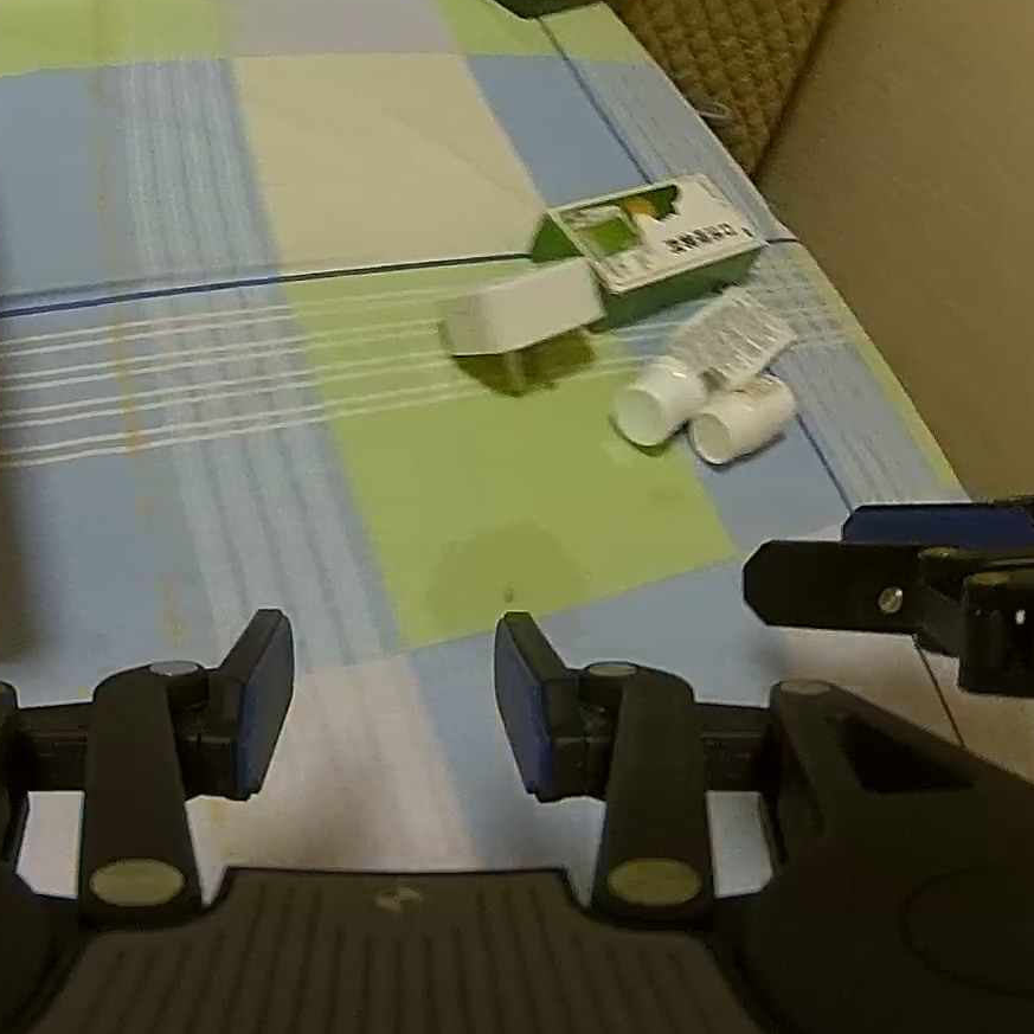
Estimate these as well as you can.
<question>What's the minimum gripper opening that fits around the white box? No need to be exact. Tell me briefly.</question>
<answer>Maybe 3cm.</answer>
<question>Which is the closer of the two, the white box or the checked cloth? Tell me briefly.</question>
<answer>The white box, I think.</answer>
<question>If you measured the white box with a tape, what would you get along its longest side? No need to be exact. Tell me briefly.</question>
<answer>I'd say 7cm.</answer>
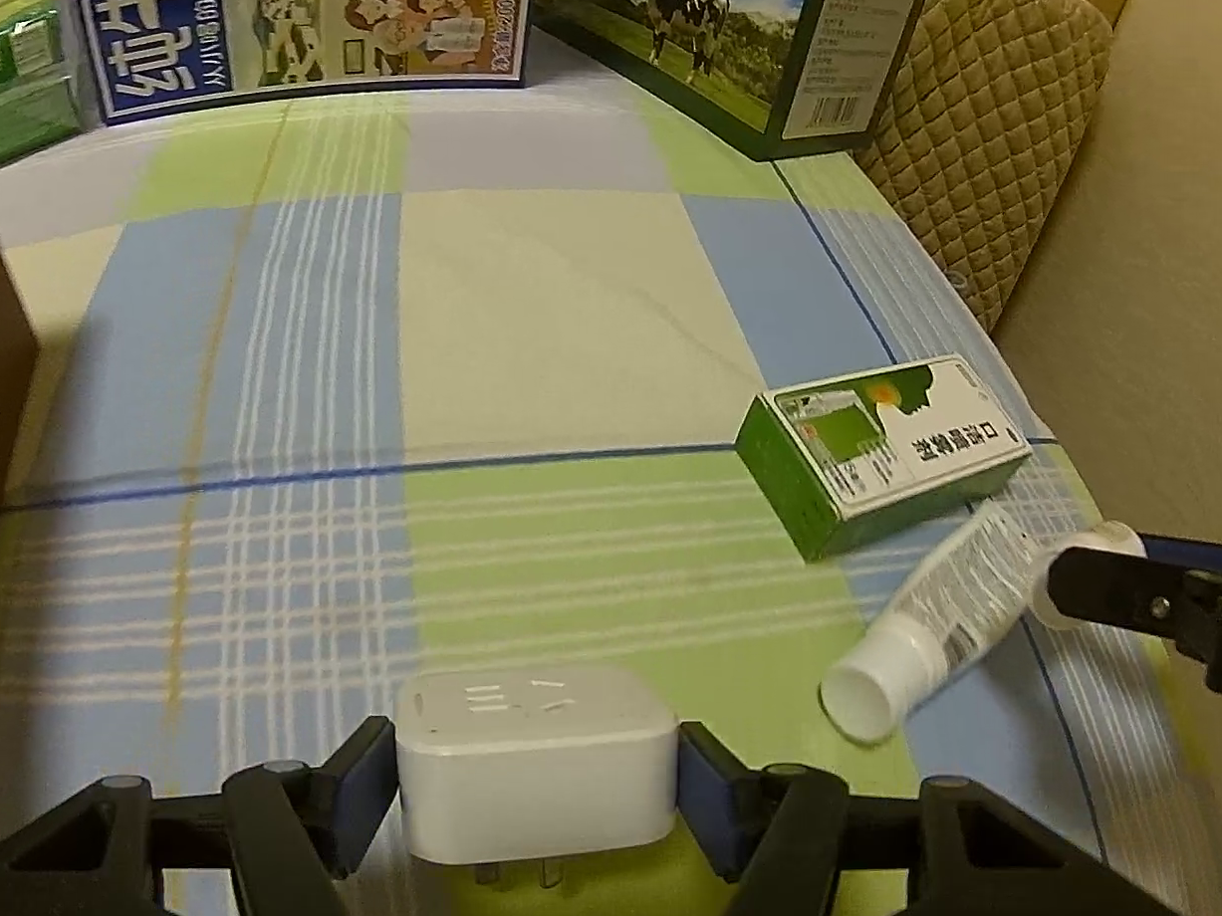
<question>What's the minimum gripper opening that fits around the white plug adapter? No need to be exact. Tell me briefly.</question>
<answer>Maybe 5cm.</answer>
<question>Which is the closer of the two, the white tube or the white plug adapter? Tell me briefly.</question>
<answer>The white plug adapter, I think.</answer>
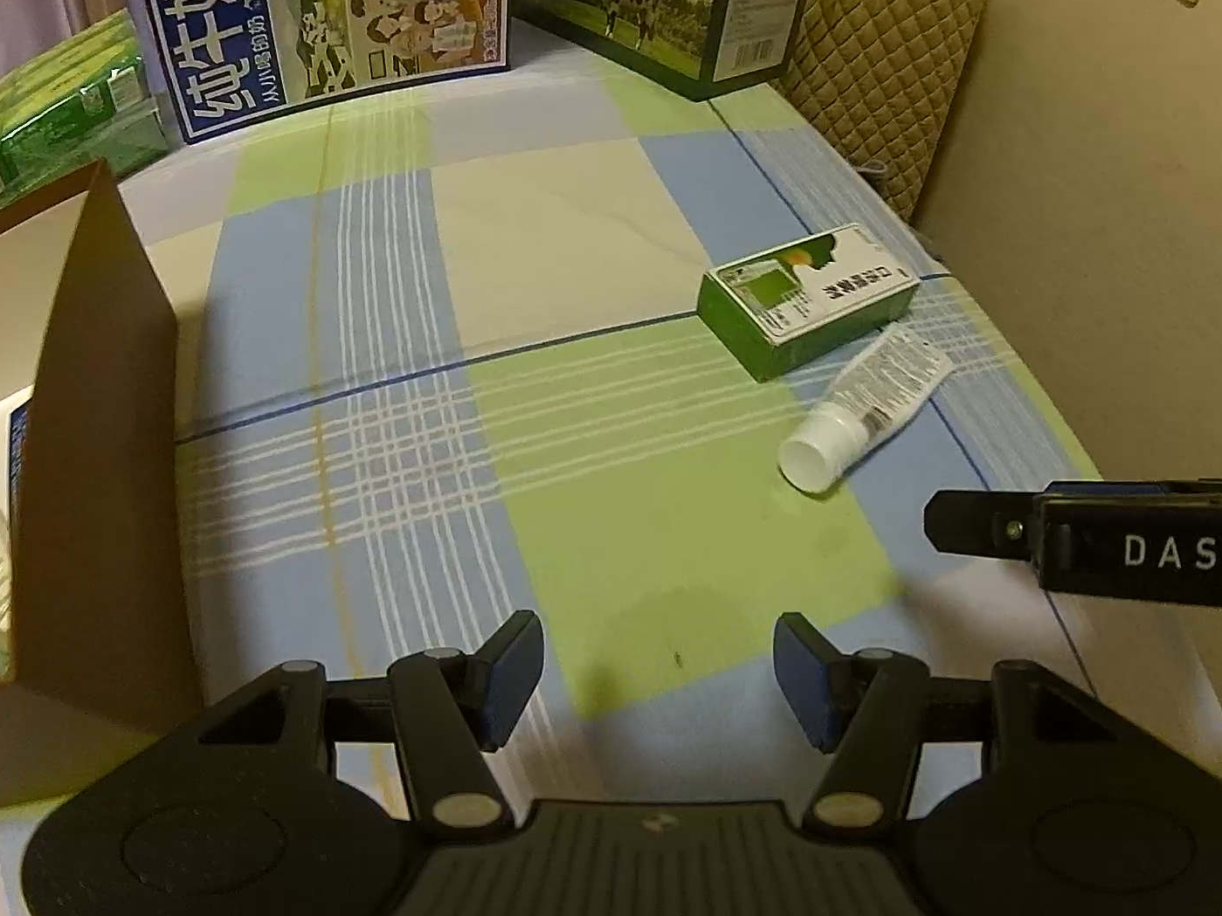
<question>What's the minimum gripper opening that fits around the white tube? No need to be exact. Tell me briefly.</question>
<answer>Maybe 4cm.</answer>
